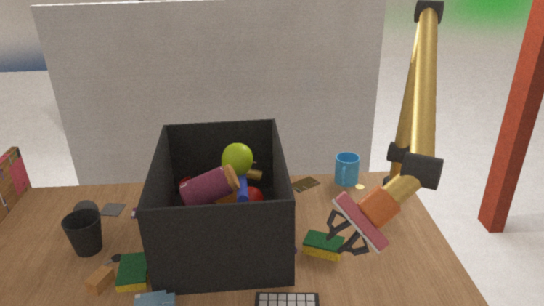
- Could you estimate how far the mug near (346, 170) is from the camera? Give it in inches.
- 48.9 inches.
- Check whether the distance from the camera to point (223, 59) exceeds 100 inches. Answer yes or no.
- No.
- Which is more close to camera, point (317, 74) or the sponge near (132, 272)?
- The sponge near (132, 272).
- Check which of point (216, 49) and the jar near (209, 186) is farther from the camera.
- Point (216, 49).
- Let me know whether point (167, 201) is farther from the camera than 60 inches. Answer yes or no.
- No.
